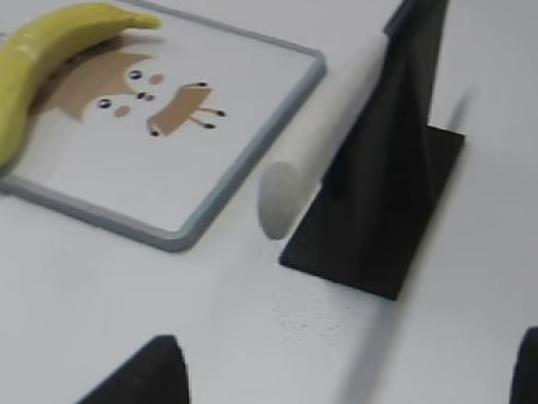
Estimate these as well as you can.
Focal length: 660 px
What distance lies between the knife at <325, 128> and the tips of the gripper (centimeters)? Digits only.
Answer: 18.2
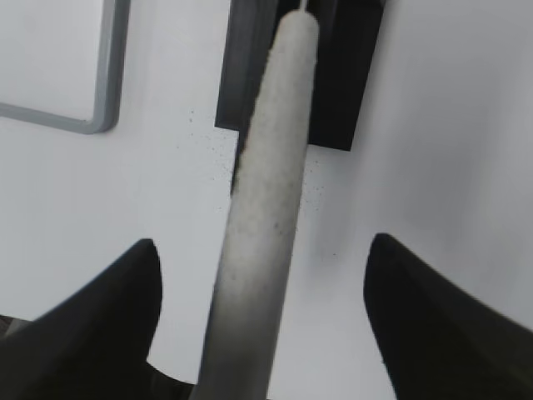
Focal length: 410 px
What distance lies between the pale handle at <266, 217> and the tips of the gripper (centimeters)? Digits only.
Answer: 3.1
